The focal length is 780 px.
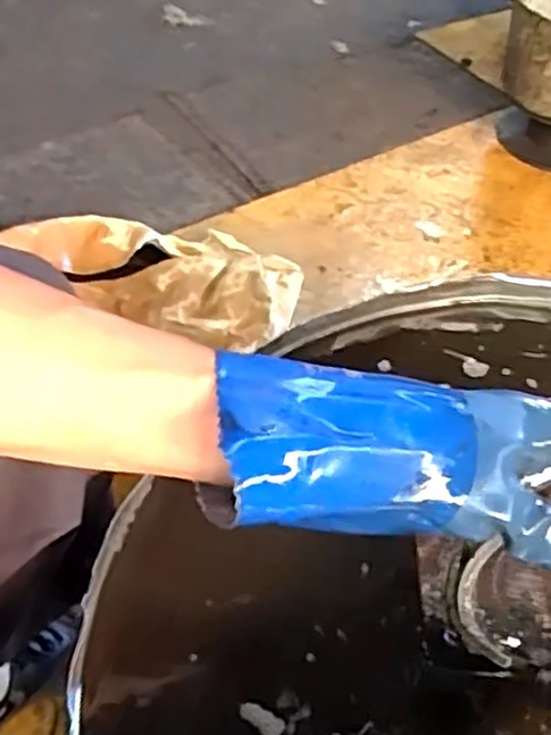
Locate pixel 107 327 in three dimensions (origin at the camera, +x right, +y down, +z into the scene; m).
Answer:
(-0.075, -0.019, 0.370)

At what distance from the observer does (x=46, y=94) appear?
5.187 feet

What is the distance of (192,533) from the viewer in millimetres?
553

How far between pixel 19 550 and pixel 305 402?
22.8 cm

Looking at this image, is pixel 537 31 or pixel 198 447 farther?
pixel 537 31

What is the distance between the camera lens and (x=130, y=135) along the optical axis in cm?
148.7

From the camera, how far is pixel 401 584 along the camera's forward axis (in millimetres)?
534

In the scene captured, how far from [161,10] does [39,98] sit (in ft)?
1.286

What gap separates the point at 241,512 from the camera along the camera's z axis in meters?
0.320

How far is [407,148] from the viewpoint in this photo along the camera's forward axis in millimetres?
1484

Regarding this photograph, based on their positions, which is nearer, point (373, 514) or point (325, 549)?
point (373, 514)

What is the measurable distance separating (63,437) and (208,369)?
0.235ft

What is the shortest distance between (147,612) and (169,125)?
1.161 meters

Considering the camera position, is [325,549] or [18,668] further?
[18,668]

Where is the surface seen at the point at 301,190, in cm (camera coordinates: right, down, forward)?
(5.0, -32.4, 141.3)

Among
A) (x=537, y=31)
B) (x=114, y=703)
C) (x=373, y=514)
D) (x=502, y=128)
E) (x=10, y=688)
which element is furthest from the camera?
(x=502, y=128)

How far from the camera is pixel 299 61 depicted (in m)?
1.677

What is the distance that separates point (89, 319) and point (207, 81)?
139.1 centimetres

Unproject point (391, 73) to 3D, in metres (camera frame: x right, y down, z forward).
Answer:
(0.257, -0.651, 1.676)

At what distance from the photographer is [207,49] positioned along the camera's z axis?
169.3 centimetres

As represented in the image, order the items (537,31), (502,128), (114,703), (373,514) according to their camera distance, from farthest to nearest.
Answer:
(502,128)
(537,31)
(114,703)
(373,514)

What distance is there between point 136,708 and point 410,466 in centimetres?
27.1

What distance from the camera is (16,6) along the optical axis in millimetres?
1776
